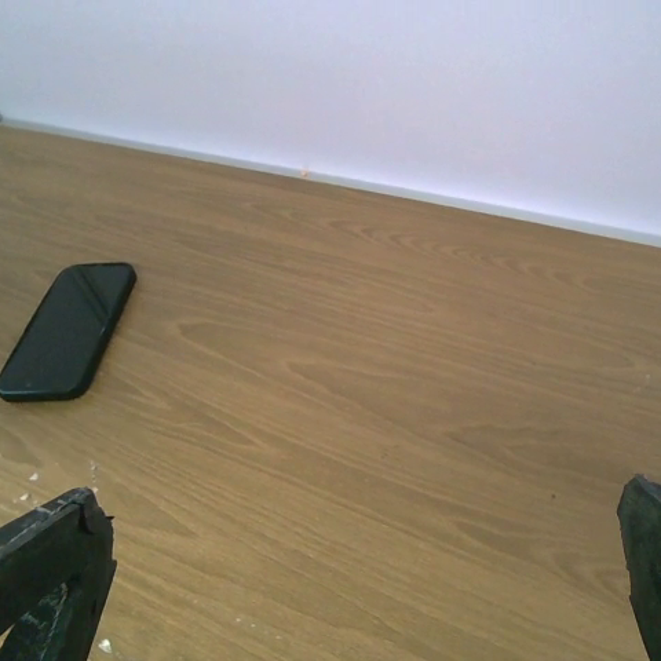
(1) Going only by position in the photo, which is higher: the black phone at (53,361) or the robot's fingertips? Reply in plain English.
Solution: The black phone at (53,361) is higher in the photo.
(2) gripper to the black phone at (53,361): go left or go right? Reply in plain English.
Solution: Measured against the claw, the black phone at (53,361) lies left.
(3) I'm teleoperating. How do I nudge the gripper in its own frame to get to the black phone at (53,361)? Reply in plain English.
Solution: Measured from the fingertips in the gripper's frame, the black phone at (53,361) lies 25.3 cm left, 14.2 cm down and 30.9 cm forward.
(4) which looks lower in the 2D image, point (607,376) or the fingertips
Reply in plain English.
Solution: The fingertips are lower in the 2D image.
